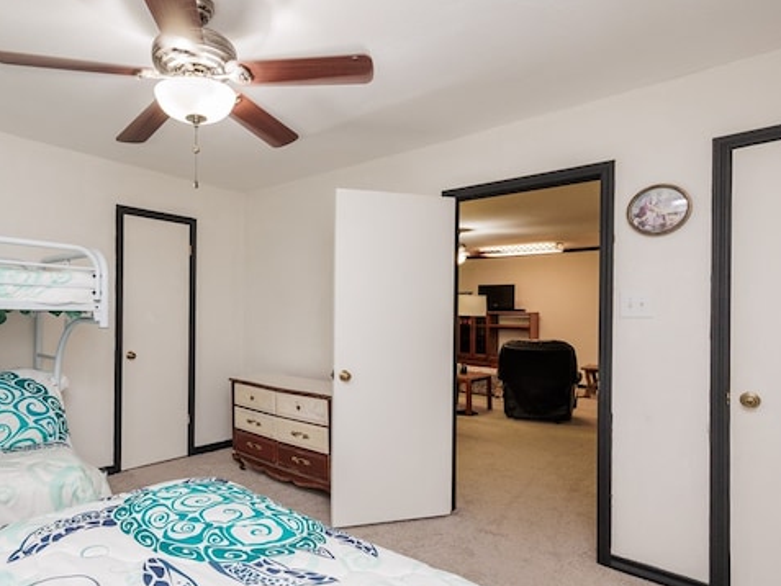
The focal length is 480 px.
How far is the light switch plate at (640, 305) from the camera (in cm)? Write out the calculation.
Edge pixels: (619, 305), (655, 305)
Actual size ~ 17.6 cm
Size in the image = 655 - 619 = 36 px
Distance from the camera = focal length * actual size / size in the image = 480 * 17.6 / 36 = 234.7 cm
